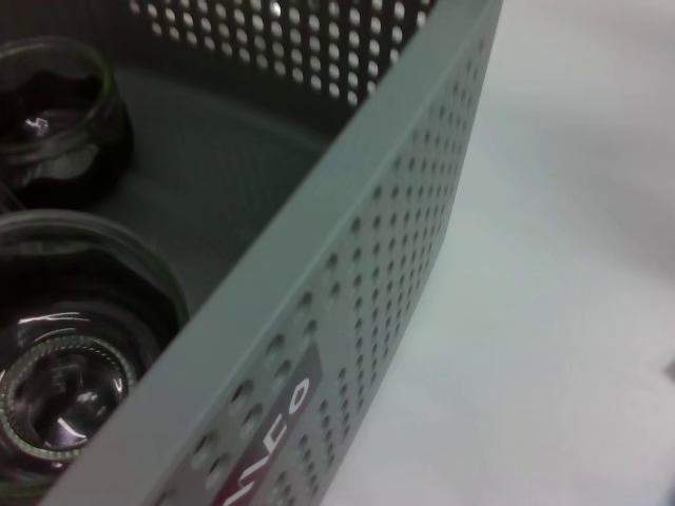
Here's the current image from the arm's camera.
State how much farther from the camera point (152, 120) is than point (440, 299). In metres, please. 0.060m.
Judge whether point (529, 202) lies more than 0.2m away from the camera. Yes.
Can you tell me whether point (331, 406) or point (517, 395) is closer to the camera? Point (331, 406).
